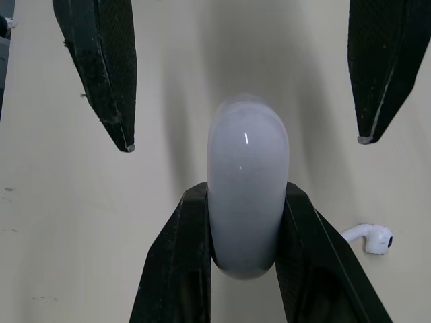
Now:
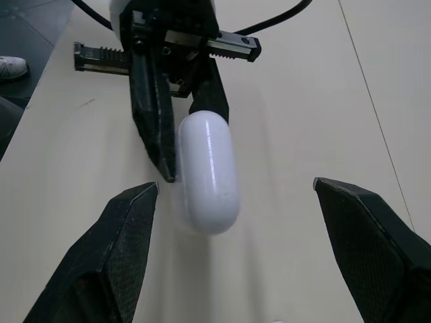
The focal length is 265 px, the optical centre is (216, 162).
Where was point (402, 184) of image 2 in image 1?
out of view
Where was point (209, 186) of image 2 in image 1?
moved
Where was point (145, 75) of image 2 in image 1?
moved
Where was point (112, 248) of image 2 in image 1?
on the gripper
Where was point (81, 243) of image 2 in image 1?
on the gripper
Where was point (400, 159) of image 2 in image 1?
out of view
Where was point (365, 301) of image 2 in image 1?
on the gripper
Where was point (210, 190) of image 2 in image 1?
moved
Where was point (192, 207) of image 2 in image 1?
moved
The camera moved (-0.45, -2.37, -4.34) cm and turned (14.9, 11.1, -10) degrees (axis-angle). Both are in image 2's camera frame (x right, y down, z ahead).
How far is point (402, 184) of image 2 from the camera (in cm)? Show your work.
Match in image 1: out of view, so can't triangulate
Estimated depth ≈ 30.6 cm
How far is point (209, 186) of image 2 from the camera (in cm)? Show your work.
Match in image 1: it moved, so can't triangulate
Estimated depth ≈ 10.0 cm
